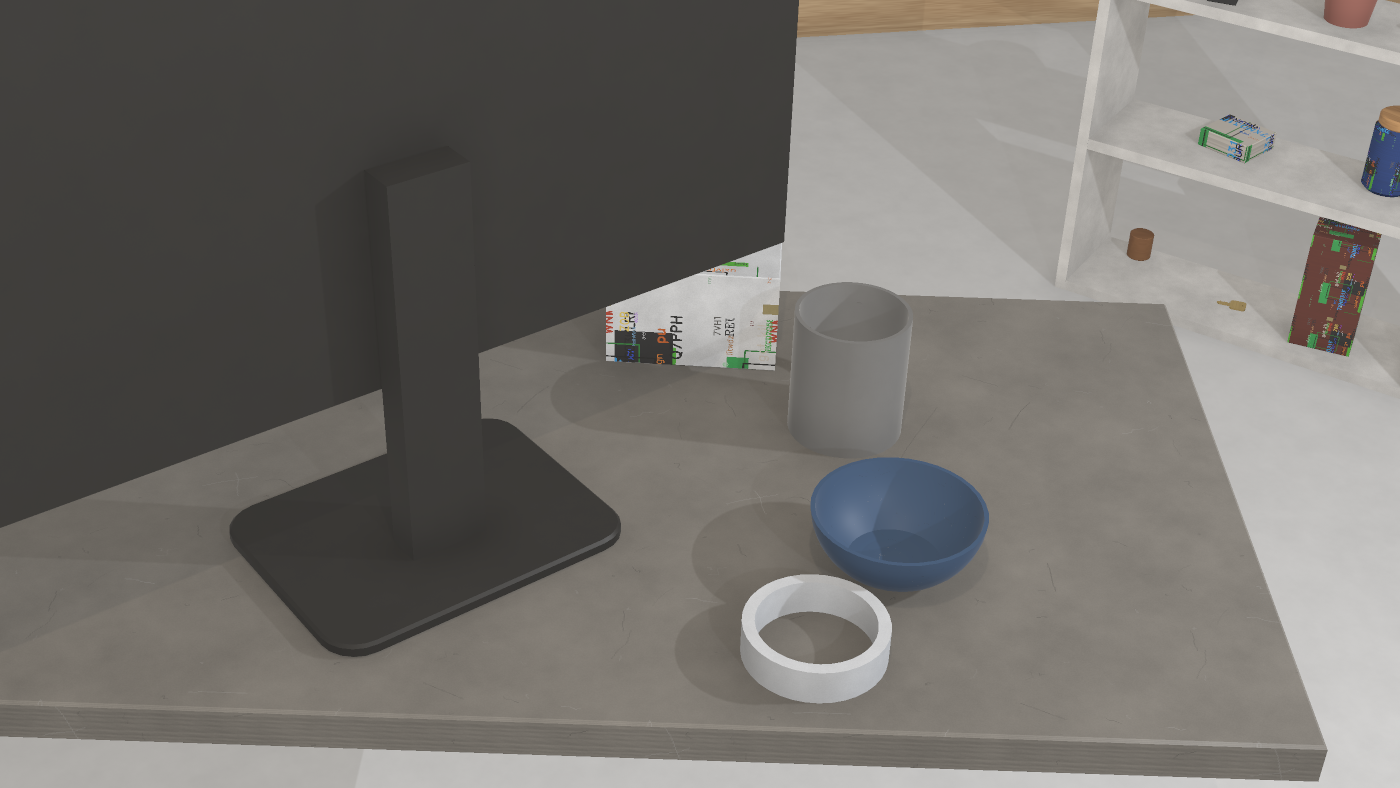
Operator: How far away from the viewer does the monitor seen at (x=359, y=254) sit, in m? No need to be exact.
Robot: about 1.1 meters
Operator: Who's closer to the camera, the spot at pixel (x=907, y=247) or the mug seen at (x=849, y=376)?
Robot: the mug seen at (x=849, y=376)
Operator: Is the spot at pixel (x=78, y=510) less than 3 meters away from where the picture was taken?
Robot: yes
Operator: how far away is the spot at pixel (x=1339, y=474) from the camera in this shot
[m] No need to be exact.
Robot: about 2.5 meters
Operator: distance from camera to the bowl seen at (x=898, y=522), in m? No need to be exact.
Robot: about 1.3 meters
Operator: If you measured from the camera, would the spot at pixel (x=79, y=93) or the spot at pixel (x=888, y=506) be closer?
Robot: the spot at pixel (x=79, y=93)
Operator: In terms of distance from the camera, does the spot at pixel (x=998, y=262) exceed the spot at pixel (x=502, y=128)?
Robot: yes
